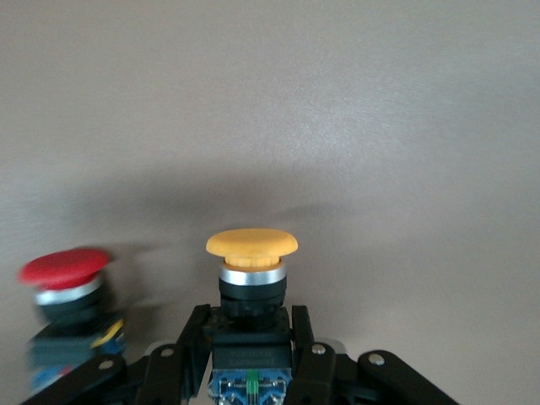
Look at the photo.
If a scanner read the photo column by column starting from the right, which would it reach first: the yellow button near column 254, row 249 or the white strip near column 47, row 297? The yellow button.
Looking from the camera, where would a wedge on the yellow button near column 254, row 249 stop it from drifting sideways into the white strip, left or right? Left.
